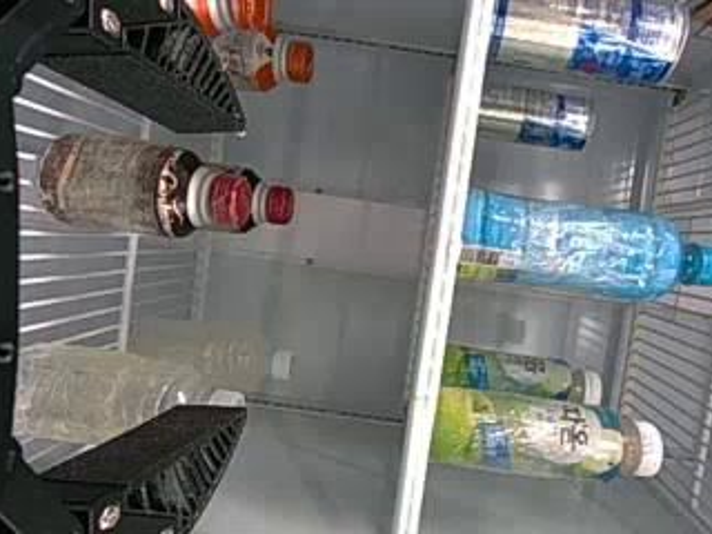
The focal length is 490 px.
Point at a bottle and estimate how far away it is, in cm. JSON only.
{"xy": [604, 252], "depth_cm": 32.9}
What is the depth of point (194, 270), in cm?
61.0
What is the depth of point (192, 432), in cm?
14.7
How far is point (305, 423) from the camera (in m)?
0.61
